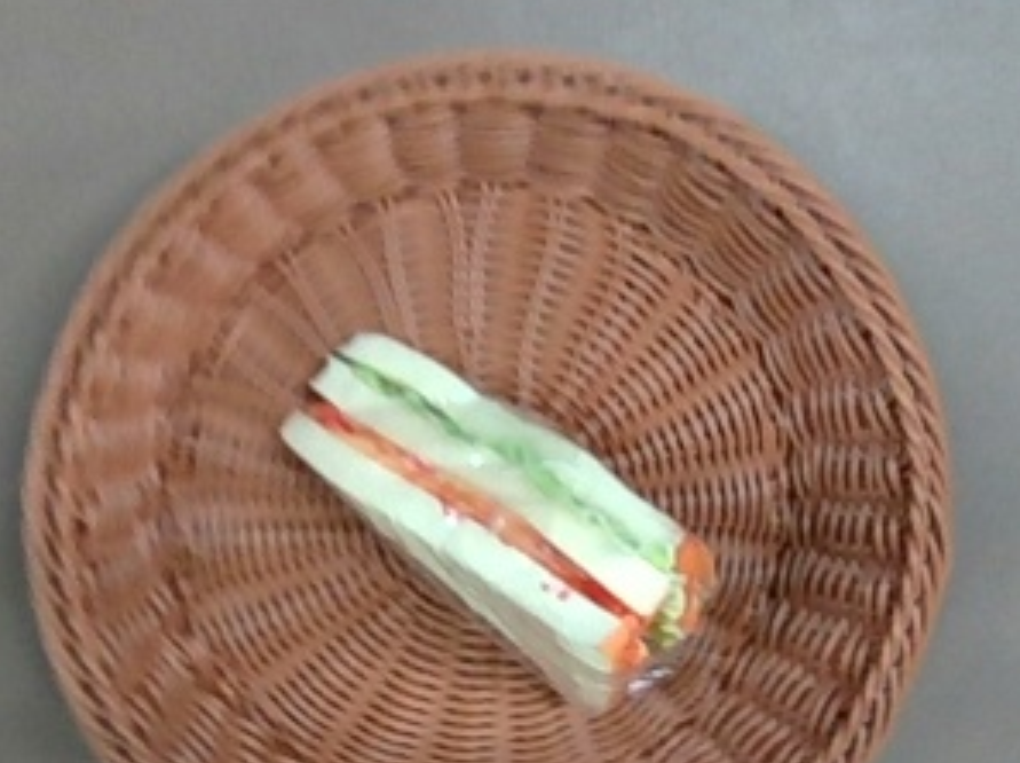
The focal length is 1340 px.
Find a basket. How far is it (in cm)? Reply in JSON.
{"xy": [221, 658], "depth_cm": 47.2}
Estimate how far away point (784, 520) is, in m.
0.465
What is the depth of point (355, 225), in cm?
44.8
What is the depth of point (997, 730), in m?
0.491
